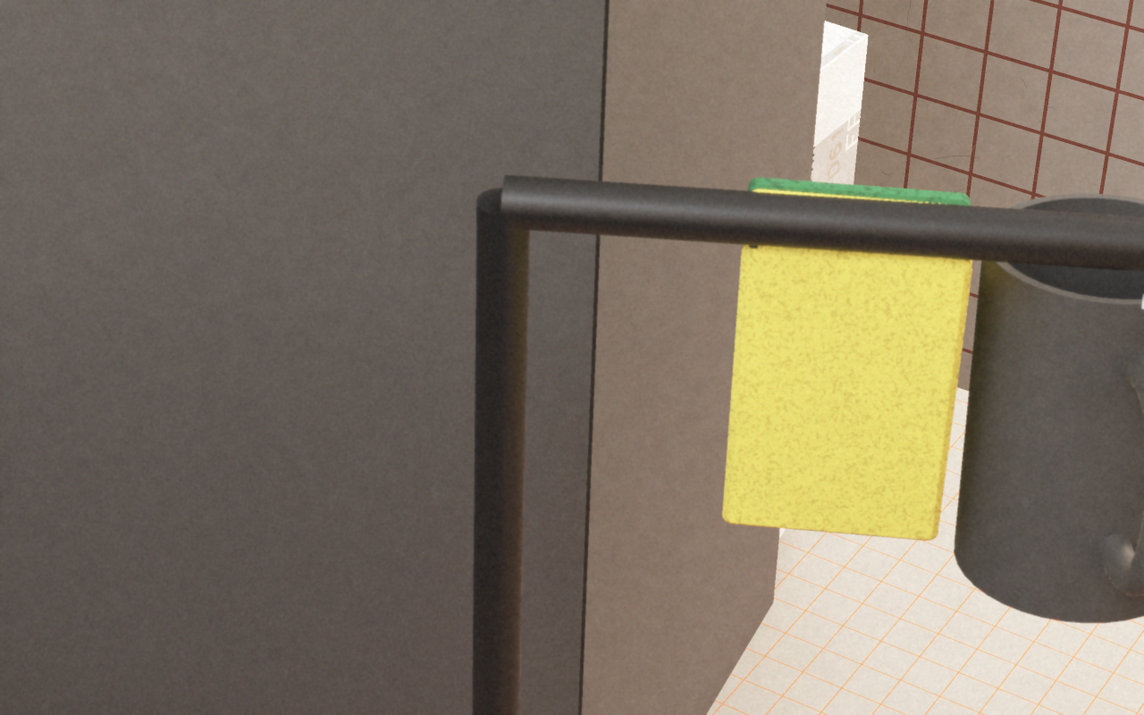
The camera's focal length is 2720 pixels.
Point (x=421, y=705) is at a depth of 102 cm.
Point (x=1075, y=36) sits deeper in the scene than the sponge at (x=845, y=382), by 89 cm.
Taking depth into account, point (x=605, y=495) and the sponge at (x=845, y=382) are 26 cm apart.
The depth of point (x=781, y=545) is 136 cm.
